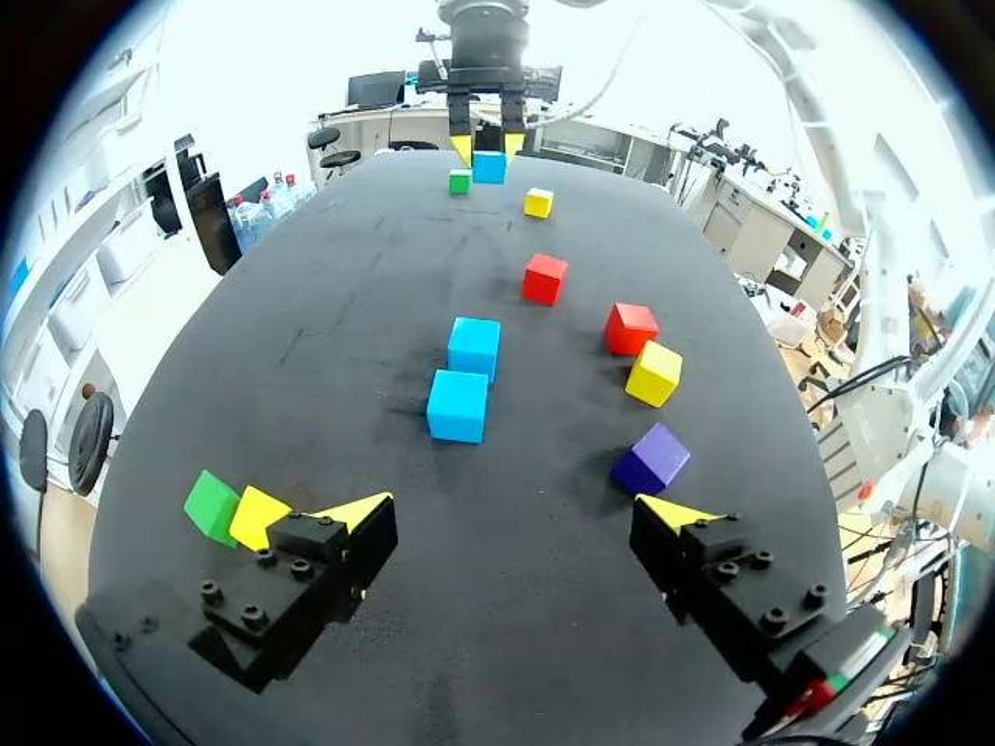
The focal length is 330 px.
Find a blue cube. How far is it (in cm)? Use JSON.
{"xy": [457, 400], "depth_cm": 17.5}
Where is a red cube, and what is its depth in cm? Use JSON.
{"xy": [630, 327], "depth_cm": 23.1}
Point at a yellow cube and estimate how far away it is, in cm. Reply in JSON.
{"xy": [655, 376], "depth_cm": 20.7}
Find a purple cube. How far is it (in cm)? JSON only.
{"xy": [655, 462], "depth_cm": 16.4}
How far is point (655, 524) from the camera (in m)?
0.085
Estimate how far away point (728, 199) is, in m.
1.448
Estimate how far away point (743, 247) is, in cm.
146.8
